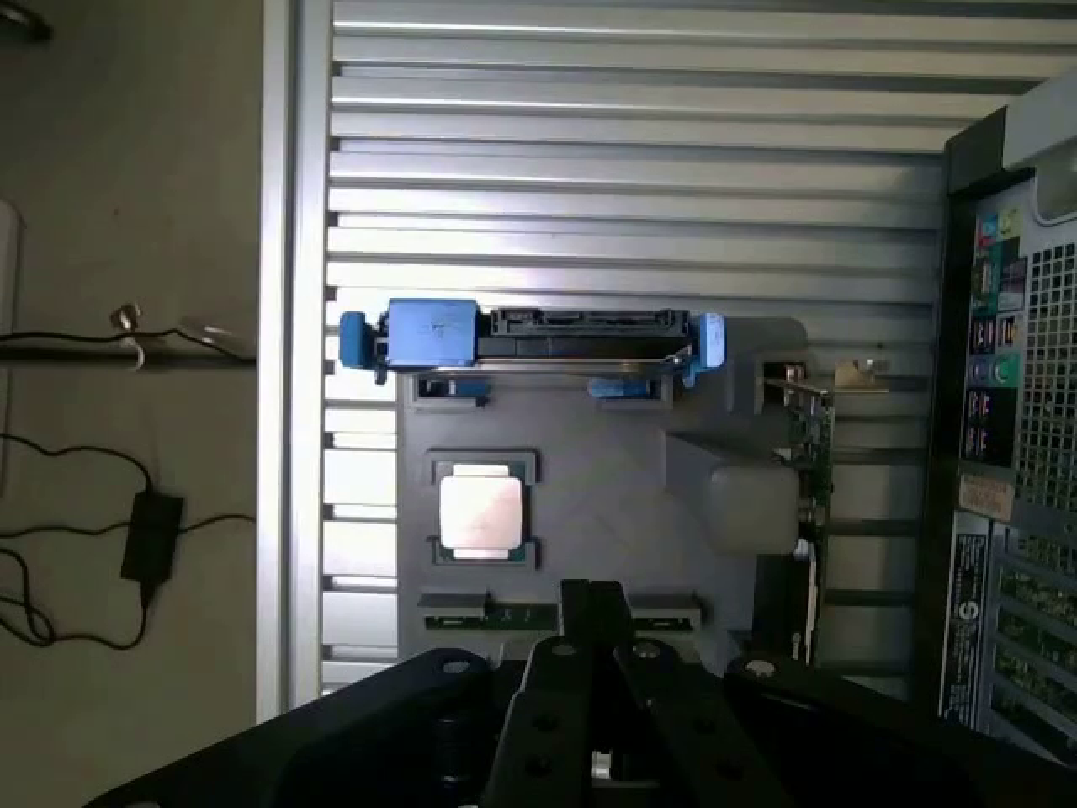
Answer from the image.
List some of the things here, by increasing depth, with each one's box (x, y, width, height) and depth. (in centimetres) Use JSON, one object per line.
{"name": "black power adapter", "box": [121, 488, 64, 121], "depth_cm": 120.7}
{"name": "black cable", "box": [0, 513, 256, 138], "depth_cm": 123.8}

